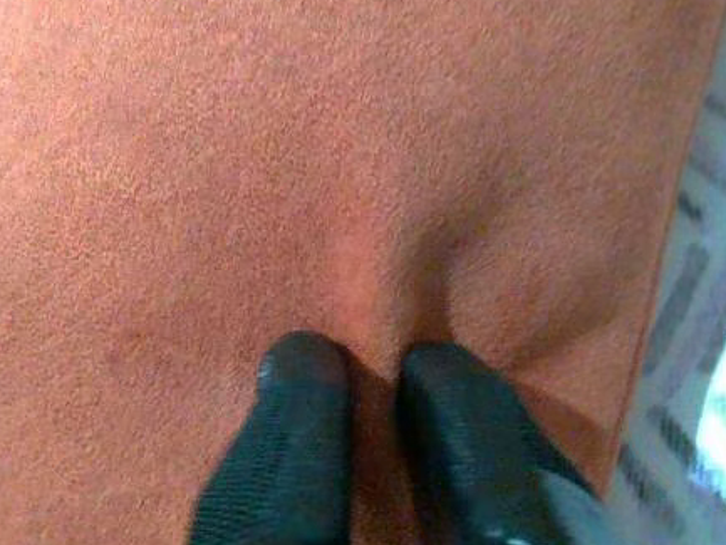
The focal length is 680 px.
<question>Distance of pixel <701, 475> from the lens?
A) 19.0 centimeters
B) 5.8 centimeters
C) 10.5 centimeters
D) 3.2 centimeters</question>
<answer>C</answer>
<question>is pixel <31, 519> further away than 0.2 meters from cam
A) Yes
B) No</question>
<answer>B</answer>
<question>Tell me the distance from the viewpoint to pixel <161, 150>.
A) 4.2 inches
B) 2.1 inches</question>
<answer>A</answer>
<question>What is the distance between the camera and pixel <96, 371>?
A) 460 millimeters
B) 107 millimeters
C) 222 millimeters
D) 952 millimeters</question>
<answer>B</answer>
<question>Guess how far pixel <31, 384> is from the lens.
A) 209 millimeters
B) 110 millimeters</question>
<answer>B</answer>
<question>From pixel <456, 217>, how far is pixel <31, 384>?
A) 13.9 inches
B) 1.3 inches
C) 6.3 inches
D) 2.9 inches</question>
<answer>D</answer>
